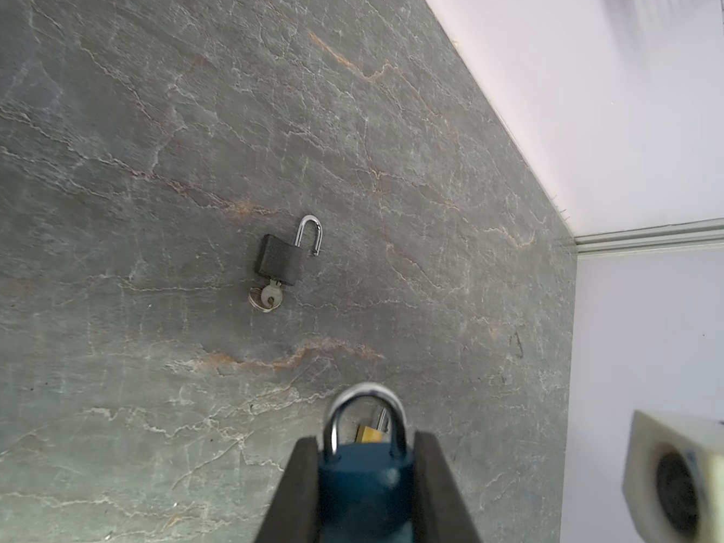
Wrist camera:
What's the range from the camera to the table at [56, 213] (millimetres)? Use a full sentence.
Looking through the camera, the table at [56, 213] is about 191 mm away.

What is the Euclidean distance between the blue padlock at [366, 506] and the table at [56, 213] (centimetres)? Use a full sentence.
The distance of the blue padlock at [366, 506] from the table at [56, 213] is about 21.4 cm.

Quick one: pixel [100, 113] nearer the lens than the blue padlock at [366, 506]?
no

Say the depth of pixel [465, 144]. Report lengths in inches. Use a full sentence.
The z-distance from the camera to pixel [465, 144] is 19.4 in.

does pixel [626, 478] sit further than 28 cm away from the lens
no

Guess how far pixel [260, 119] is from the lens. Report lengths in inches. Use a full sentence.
The camera is separated from pixel [260, 119] by 10.9 in.

